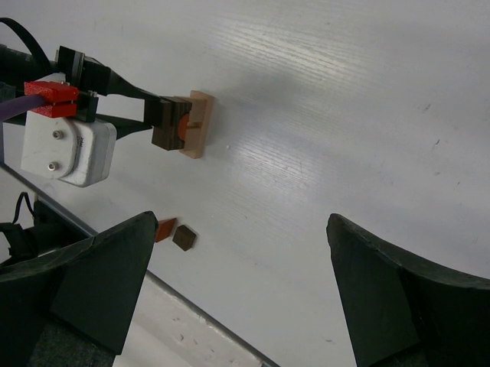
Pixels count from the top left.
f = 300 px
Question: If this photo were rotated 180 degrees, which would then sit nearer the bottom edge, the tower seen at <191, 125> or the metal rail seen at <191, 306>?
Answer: The tower.

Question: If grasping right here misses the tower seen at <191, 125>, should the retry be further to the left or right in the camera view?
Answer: Left.

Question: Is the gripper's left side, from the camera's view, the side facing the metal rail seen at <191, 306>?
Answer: Yes.

